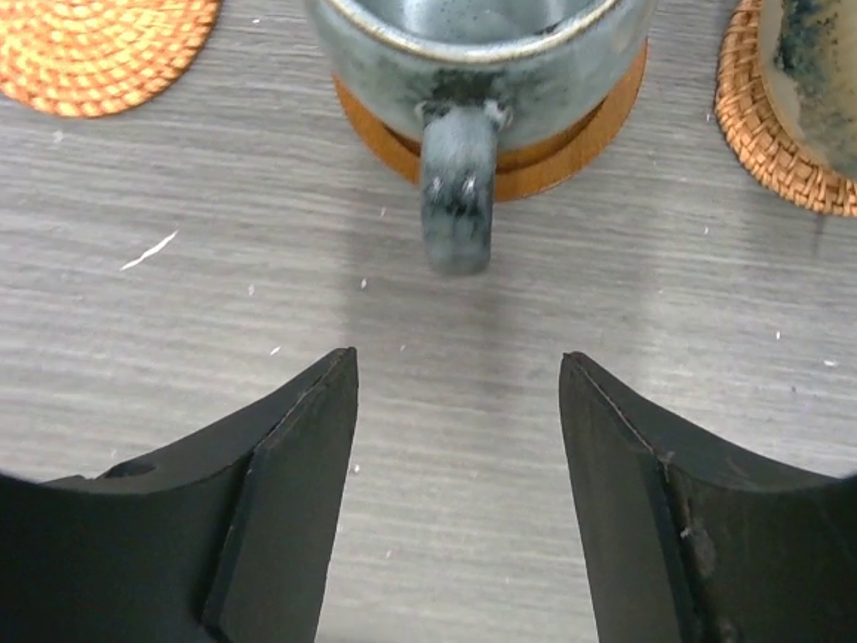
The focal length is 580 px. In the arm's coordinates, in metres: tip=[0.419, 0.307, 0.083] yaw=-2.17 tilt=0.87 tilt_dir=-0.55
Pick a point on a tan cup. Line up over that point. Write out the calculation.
Tan cup: at (853, 17)
Spot straight below the gripper: (469, 342)
Gap right in the picture: about 0.090 m
Gap up in the picture: about 0.080 m
Picture right, in the arm's axes = (cos(yaw), sin(yaw)) = (cos(-2.17), sin(-2.17)) = (-0.564, -0.826)
Picture up, in the arm's axes = (-sin(yaw), cos(yaw)) = (0.826, -0.564)
Move = gap right * picture right + gap up * picture up = 0.090 * (-0.564, -0.826) + 0.080 * (0.826, -0.564) = (0.015, -0.119) m
Goal = tip + move = (0.419, 0.307) + (0.015, -0.119) = (0.434, 0.188) m
Length of the move = sqrt(0.015^2 + (-0.119)^2) = 0.120 m
Lined up before the move (within 0.02 m)? 0.120 >= 0.02, so no
